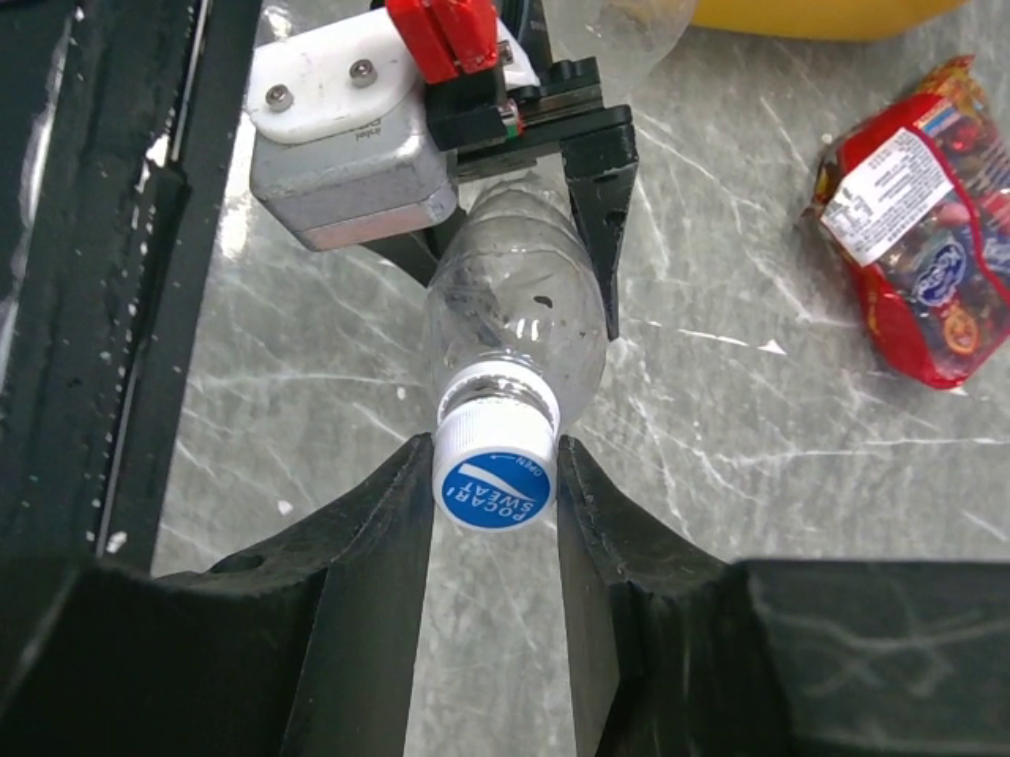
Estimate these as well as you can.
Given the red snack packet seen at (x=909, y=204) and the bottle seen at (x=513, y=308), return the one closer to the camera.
That would be the bottle.

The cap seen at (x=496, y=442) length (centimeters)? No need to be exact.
Somewhere around 4 cm.

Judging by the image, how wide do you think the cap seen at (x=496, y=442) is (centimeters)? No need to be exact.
3 cm or so.

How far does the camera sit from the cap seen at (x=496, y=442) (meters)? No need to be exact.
The cap seen at (x=496, y=442) sits about 0.13 m away.

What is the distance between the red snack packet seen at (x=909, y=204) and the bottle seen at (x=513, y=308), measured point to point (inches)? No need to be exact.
I'd say 16 in.

